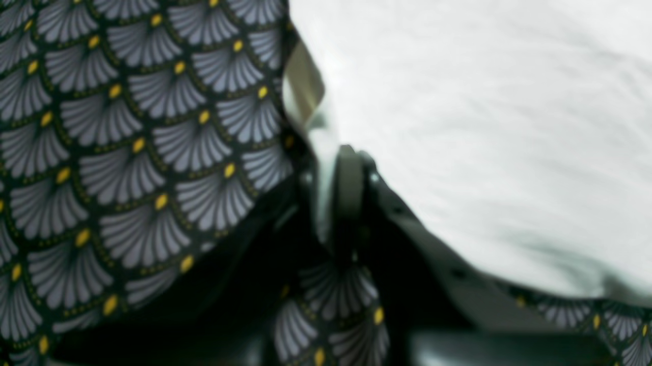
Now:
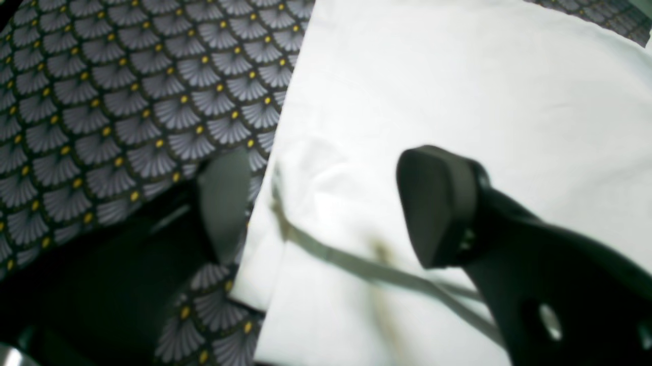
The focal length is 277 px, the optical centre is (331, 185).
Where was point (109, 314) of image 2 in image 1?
on the gripper
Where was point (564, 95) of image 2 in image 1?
out of view
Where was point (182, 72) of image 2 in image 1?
out of view
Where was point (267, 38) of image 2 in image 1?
out of view
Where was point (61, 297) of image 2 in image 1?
on the gripper
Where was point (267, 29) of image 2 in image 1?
out of view
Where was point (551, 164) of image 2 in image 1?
out of view
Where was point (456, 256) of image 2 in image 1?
on the gripper
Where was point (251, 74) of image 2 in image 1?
out of view
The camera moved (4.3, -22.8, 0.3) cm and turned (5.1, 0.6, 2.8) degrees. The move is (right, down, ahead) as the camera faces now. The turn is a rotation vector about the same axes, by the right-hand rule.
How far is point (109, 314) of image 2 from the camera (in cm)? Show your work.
Same point in image 1: it moves with the camera, so can't triangulate
Estimated depth ≈ 5.5 cm
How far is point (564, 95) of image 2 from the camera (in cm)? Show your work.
Same point in image 1: out of view, so can't triangulate
Estimated depth ≈ 26.1 cm
